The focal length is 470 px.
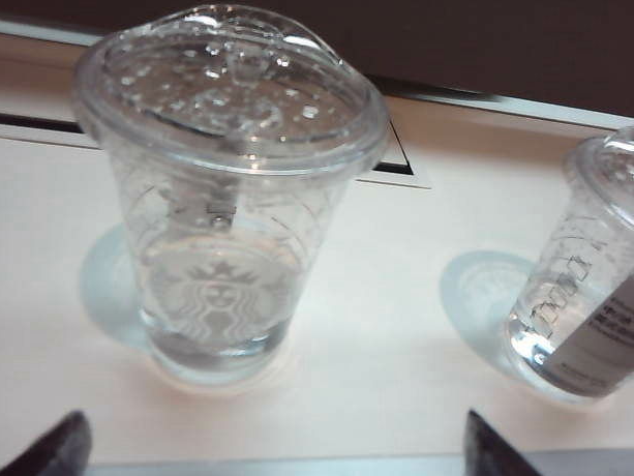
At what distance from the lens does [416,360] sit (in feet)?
0.77

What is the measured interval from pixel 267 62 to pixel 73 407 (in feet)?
0.49

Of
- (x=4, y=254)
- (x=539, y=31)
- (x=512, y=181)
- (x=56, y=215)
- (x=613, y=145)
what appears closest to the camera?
(x=613, y=145)

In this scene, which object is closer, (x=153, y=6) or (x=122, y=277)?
(x=122, y=277)

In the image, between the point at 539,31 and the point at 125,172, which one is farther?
the point at 539,31

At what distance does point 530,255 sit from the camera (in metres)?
0.32

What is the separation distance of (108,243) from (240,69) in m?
0.14

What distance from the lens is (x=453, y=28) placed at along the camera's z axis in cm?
42.7

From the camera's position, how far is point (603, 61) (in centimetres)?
46.2

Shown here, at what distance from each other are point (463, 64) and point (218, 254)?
1.286 feet

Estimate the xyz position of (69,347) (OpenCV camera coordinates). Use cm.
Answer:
(-10.6, 4.7, 20.3)

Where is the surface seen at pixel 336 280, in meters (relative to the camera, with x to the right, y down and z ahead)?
(0.011, 0.024, 0.265)

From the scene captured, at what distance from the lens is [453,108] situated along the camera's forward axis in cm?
48.7

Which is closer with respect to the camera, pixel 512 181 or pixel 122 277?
pixel 122 277

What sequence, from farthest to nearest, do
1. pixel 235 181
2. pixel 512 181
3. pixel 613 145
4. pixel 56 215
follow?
pixel 512 181 → pixel 56 215 → pixel 613 145 → pixel 235 181

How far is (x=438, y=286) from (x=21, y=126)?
289mm

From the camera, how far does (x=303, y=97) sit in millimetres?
156

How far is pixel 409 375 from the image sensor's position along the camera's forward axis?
226mm

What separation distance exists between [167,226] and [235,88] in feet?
0.16

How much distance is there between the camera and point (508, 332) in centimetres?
24.9

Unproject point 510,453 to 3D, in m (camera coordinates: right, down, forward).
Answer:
(0.034, 0.038, 0.083)

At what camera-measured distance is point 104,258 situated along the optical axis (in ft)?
0.80

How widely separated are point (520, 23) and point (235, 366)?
0.40 metres
